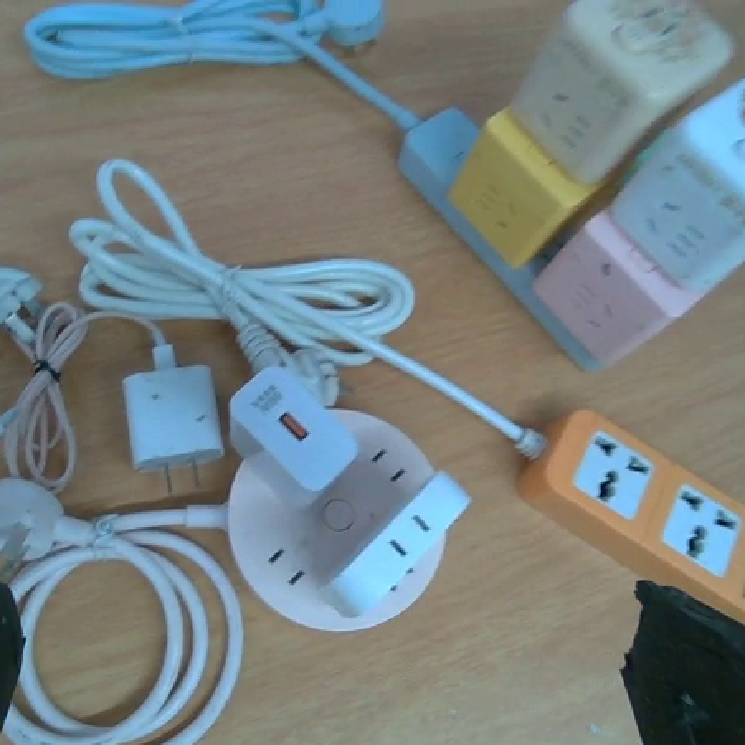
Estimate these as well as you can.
To protect a centred gripper from the orange power strip, on which side should a bumper pad go, left or right?
right
If the picture were mirrored vertically, on which side of the orange power strip would the white plug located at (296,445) show up, right or left?
left
